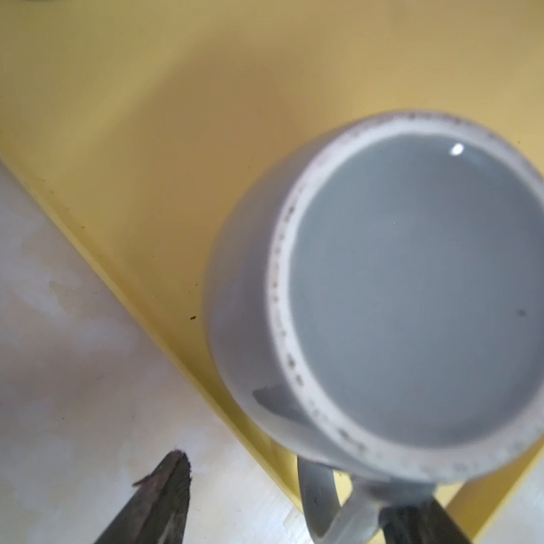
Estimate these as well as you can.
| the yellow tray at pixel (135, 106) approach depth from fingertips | 0.102 meters |
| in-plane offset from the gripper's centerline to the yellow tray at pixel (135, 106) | 0.061 meters left and 0.087 meters up |
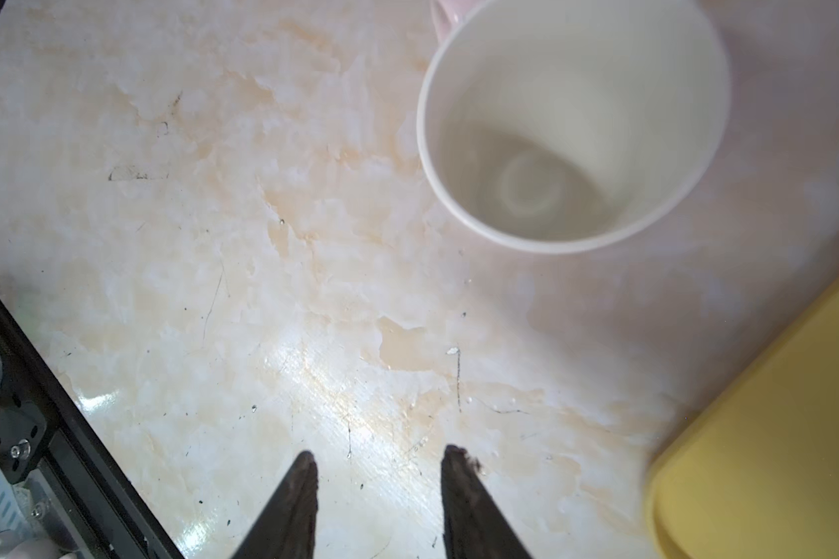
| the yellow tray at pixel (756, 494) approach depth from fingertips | 0.031 meters |
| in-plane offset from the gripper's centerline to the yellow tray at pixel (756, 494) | 0.174 meters right and 0.065 meters down |
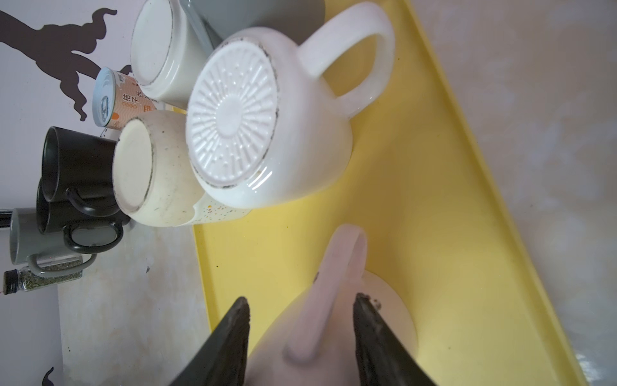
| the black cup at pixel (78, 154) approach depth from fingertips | 0.190 meters |
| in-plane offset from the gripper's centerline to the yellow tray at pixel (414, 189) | 0.078 meters right and 0.020 meters up |
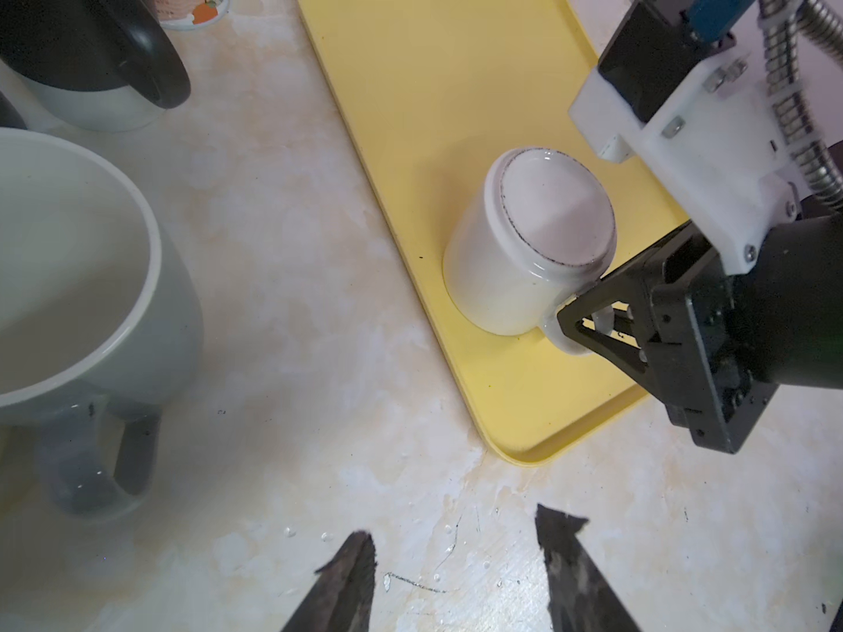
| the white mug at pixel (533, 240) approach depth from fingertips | 0.136 meters |
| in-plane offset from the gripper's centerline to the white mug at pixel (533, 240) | 0.042 meters right and 0.037 meters up |
